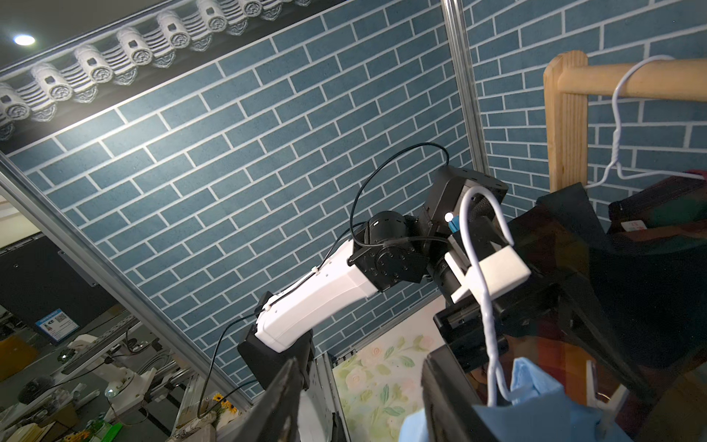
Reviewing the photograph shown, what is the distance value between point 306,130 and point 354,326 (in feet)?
1.990

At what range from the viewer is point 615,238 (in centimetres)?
28.5

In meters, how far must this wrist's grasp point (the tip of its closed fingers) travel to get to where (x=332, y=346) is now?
0.831

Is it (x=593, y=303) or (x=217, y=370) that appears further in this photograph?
(x=217, y=370)

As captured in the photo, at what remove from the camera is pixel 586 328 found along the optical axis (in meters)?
0.190

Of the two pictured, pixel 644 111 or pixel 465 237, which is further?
pixel 644 111

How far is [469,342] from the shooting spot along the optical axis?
8.79 inches

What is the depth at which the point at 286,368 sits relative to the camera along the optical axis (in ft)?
0.287

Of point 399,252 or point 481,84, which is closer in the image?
point 399,252

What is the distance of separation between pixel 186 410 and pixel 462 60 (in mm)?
1348

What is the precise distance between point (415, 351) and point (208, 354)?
61.1 centimetres

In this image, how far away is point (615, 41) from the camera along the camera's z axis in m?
0.406

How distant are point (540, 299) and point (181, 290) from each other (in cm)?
76.0

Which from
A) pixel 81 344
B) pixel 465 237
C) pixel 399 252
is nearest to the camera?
pixel 465 237

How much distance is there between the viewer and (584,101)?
0.328 metres

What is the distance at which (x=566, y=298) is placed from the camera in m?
0.195

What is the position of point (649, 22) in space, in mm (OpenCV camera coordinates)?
(431, -284, 366)

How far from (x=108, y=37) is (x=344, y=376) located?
907mm

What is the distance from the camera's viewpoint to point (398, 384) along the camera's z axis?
2.206 ft

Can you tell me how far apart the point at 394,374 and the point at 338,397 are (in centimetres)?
17.4

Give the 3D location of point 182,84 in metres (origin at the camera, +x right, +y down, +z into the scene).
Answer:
(-0.360, -0.278, 0.513)

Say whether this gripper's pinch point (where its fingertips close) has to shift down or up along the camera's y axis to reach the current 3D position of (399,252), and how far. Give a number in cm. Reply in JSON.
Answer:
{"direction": "up", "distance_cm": 2.6}

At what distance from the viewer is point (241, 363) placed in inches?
30.44

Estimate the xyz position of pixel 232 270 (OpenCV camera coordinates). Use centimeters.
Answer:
(-33.9, 10.6, 67.5)

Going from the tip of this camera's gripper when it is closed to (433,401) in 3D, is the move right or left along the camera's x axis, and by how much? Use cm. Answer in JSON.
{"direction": "right", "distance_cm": 2.4}

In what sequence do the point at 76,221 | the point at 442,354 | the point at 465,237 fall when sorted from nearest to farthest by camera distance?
the point at 465,237 → the point at 442,354 → the point at 76,221

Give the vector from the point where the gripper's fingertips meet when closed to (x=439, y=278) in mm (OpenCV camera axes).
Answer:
(93, 2, 186)
